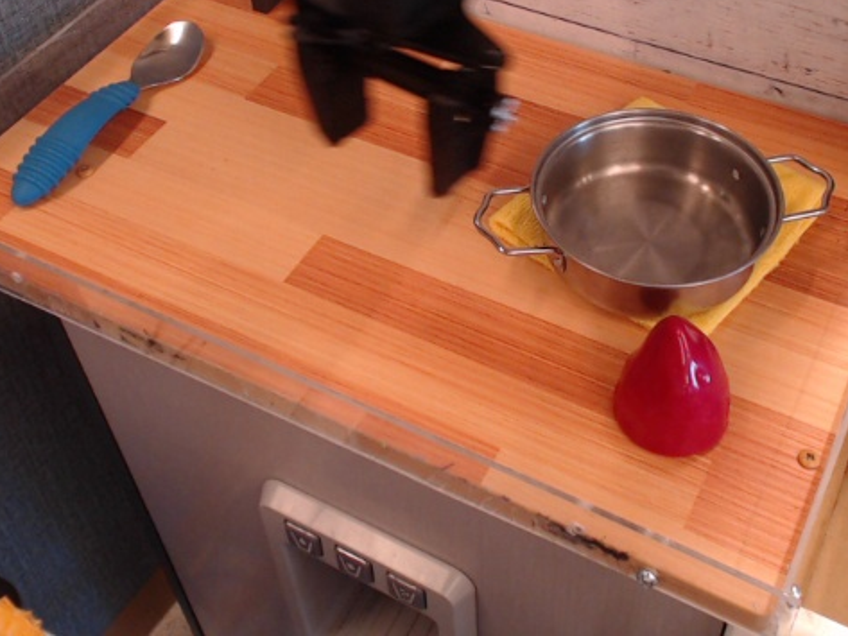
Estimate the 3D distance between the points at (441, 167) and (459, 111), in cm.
2.9
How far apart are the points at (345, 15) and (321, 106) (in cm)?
4.9
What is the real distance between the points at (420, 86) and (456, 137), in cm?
2.6
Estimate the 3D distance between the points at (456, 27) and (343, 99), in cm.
7.4
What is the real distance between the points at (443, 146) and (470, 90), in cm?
2.4
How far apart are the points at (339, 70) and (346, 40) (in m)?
0.02
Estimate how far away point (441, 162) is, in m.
0.40
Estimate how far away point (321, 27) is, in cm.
41.7
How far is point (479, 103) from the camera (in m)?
0.38
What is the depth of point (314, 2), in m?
0.42
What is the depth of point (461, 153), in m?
0.40
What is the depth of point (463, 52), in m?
0.37
